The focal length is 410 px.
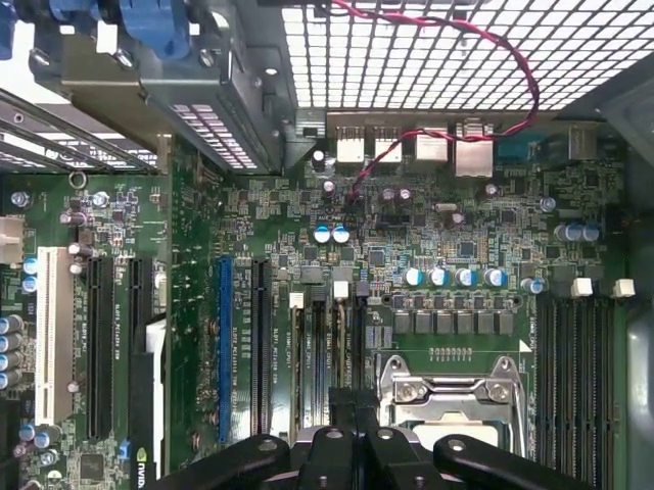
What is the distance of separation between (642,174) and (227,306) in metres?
0.21

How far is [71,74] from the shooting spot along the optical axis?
99mm

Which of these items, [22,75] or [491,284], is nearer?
[22,75]

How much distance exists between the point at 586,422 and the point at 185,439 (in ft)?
0.63

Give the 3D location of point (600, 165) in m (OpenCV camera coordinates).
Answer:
(0.142, -0.044, 0.207)

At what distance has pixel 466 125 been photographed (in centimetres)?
17.8

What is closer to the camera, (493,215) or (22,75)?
(22,75)

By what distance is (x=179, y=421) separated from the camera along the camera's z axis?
5.65 inches

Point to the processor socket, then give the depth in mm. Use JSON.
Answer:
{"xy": [449, 407], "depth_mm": 199}

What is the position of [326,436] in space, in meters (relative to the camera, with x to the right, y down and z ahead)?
(0.000, 0.053, 0.115)

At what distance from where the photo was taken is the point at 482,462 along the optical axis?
3.89 inches

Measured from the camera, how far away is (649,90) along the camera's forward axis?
137mm

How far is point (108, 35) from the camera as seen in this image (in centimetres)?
9.7

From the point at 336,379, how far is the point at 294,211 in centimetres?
8.7

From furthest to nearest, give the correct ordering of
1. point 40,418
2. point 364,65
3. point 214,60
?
point 40,418 → point 364,65 → point 214,60

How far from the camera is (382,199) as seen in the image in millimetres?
197

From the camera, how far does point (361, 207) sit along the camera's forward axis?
0.676 feet
